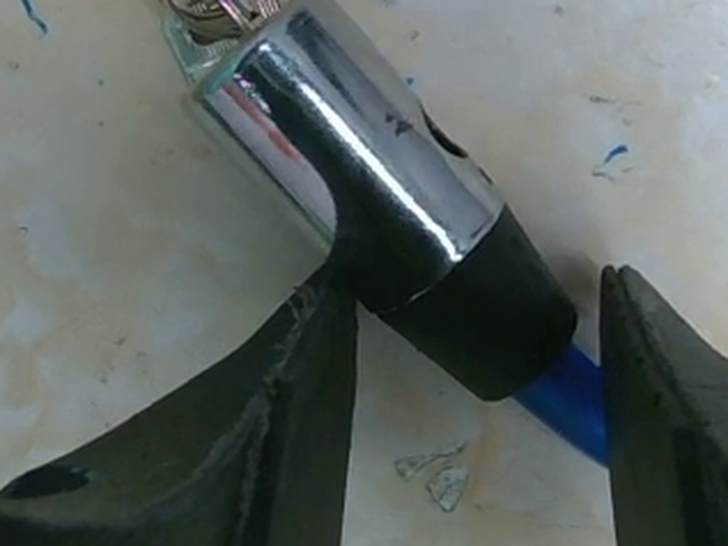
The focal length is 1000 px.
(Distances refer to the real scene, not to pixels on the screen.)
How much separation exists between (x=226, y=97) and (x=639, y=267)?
0.068 m

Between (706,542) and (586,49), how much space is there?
8.8 cm

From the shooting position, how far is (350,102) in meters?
0.131

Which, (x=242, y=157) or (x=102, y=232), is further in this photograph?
(x=102, y=232)

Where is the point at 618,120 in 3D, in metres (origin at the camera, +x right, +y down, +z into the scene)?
(0.039, -0.023, 0.147)

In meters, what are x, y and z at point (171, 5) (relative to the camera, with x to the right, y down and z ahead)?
(-0.029, -0.040, 0.149)

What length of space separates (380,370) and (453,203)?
0.123ft

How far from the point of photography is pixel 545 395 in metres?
0.154

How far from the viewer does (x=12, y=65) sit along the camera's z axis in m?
0.153

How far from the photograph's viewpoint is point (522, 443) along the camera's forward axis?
0.525 ft

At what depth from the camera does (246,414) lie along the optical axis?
94 millimetres

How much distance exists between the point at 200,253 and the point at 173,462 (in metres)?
0.077

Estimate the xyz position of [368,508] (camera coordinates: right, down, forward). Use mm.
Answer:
(1, 37, 165)

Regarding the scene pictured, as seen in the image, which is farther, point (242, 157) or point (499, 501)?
point (499, 501)

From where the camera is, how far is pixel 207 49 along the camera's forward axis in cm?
15.0

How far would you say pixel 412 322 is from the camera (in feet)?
0.453

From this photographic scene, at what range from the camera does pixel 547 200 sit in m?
0.151

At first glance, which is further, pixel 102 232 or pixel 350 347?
pixel 102 232

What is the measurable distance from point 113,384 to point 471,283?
0.063 m

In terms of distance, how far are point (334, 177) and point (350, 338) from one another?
0.021 meters

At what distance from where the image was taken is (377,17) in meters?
0.147
